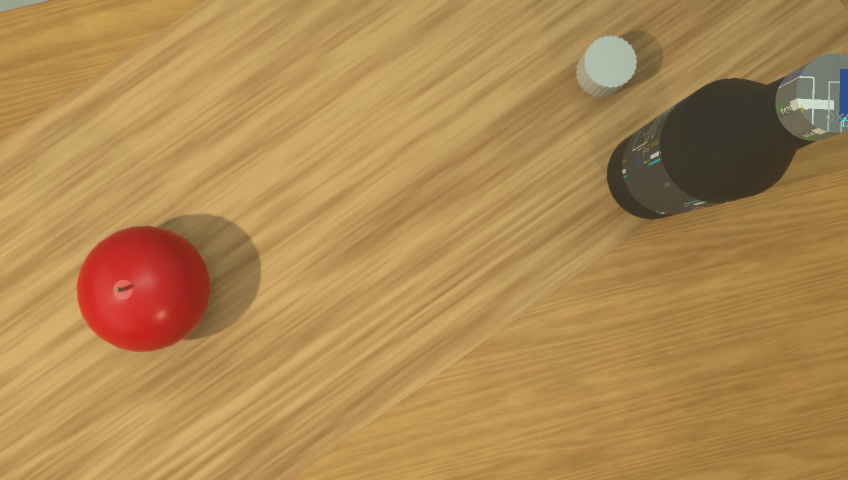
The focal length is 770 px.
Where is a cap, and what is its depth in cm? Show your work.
Location: (606, 66)
Endpoints: (583, 88), (627, 44)
Size in pixels = √((627 - 583)² + (88 - 44)²) = 62 px
Actual size ≈ 3.8 cm
Depth = focal length · actual size / size in pixels = 770 · 3.8 / 62 = 47.2 cm
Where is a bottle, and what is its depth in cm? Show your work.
Location: (728, 140)
Endpoints: (717, 80), (747, 196)
Size in pixels = √((747 - 717)² + (196 - 80)²) = 120 px
Actual size ≈ 5.8 cm
Depth = focal length · actual size / size in pixels = 770 · 5.8 / 120 = 37.2 cm
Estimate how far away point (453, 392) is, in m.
0.512
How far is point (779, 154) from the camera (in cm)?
33.4
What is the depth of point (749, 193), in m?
0.375
